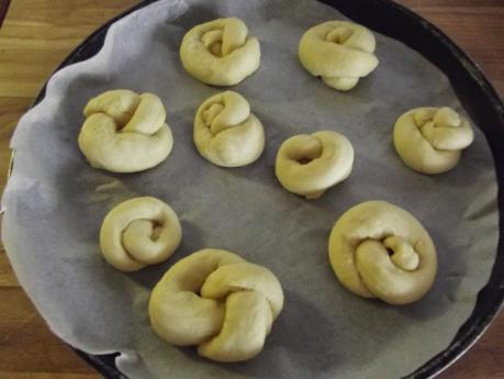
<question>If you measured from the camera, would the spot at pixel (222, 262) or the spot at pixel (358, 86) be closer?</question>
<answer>the spot at pixel (222, 262)</answer>
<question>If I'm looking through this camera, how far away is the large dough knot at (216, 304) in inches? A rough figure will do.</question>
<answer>approximately 25 inches</answer>
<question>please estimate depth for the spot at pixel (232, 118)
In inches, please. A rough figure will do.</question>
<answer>approximately 29 inches</answer>
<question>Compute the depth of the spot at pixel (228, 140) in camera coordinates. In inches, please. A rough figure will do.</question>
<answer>approximately 28 inches</answer>
